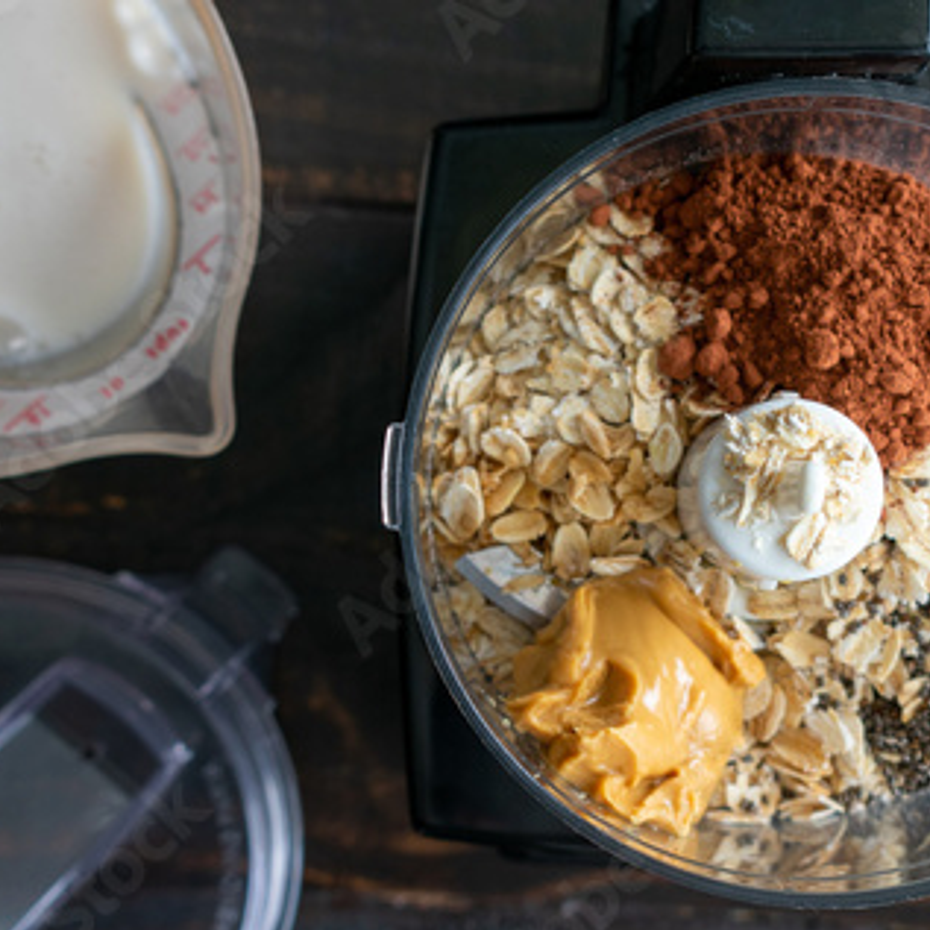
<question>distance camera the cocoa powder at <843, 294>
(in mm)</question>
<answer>That's 329 mm.</answer>
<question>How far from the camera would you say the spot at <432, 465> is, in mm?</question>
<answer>Maybe 350 mm.</answer>
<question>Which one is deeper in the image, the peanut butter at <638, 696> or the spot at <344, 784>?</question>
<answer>The more distant is the spot at <344, 784>.</answer>
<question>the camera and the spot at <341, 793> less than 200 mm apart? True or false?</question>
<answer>False.</answer>
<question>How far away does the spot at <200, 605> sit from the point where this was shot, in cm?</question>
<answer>Estimated at 40.9 cm.</answer>
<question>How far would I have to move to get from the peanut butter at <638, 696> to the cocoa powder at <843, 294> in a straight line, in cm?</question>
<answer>Roughly 9.4 cm in a straight line.</answer>
